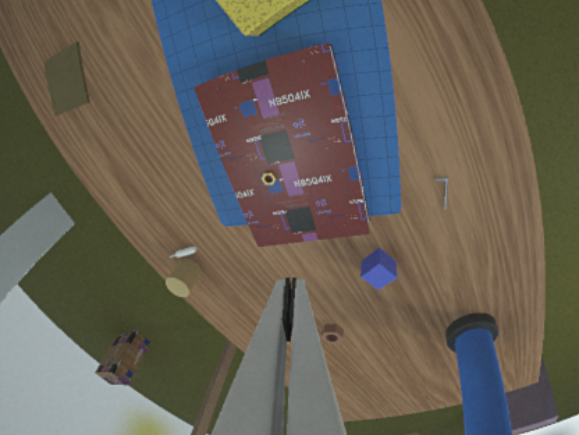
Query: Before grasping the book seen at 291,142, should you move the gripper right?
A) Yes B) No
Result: B
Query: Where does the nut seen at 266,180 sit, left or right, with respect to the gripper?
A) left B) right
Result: A
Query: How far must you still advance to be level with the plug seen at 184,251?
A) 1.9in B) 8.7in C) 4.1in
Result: B
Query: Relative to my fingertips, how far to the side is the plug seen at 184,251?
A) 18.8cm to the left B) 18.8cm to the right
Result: A
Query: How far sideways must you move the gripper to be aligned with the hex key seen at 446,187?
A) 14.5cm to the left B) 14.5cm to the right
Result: B
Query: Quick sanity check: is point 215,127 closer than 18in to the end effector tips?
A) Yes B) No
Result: A
